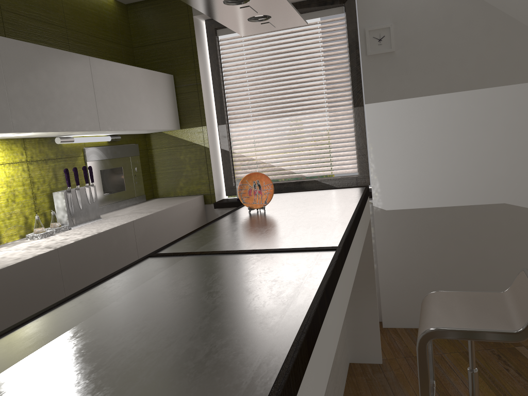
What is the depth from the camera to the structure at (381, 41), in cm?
309.0
